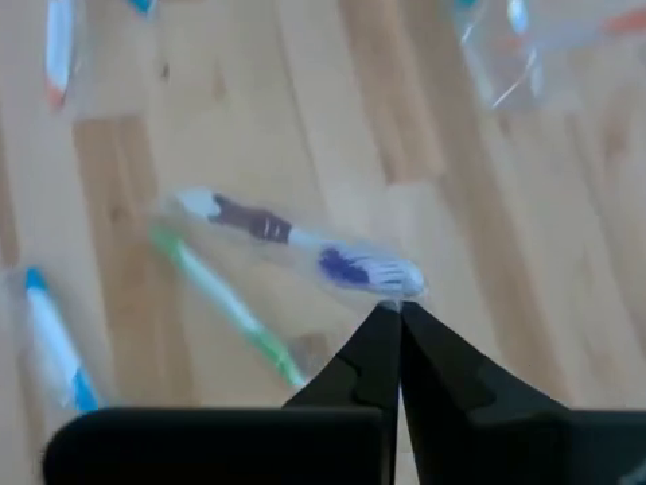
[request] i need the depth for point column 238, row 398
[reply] 24.6 centimeters.
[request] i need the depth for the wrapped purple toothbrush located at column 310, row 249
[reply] 26.8 centimeters.
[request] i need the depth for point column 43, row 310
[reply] 23.3 centimeters.
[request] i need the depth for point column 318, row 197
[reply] 27.5 centimeters.
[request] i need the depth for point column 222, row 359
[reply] 24.8 centimeters.
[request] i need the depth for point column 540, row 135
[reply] 31.3 centimeters.
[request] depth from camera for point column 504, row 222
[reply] 29.4 centimeters.
